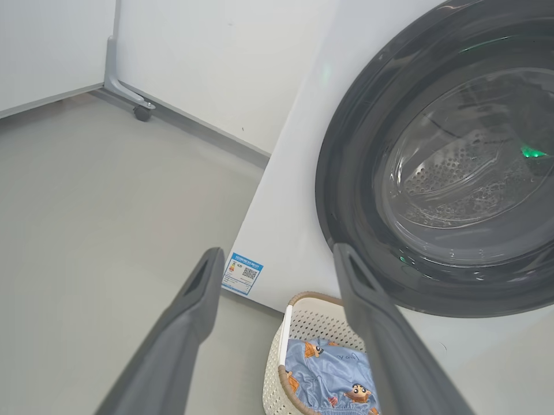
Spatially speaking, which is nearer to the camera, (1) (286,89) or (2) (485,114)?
(2) (485,114)

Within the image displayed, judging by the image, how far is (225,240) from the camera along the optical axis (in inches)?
29.47

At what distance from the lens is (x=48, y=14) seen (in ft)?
2.07

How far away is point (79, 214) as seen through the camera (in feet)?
2.06

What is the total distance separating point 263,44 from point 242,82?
0.421 feet

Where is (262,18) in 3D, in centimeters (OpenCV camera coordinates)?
(-4.1, -53.6, 78.8)

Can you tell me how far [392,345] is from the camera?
70 millimetres

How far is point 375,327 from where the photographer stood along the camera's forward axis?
77mm

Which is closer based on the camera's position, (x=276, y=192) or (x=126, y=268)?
(x=276, y=192)

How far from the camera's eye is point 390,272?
46.9 cm

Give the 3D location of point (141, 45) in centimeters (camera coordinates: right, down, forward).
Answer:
(-43.5, -52.1, 89.0)

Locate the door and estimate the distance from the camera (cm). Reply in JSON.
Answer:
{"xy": [354, 190], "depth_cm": 41.7}

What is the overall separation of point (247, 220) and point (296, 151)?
15.6 centimetres

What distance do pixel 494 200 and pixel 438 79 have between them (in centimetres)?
24.0

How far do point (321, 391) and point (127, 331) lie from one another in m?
0.34

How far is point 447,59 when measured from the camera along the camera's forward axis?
12.49 inches

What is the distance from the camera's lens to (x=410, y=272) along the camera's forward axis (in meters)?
0.47

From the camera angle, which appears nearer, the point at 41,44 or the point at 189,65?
the point at 41,44
